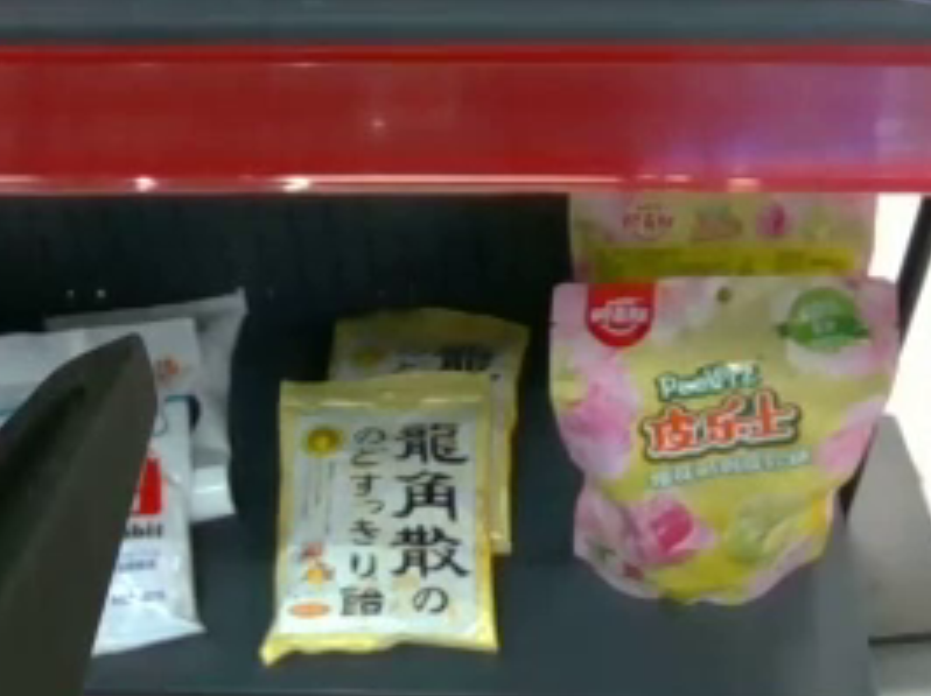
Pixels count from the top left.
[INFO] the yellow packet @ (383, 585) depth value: 66.7cm.
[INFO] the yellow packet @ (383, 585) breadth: 12.2cm.
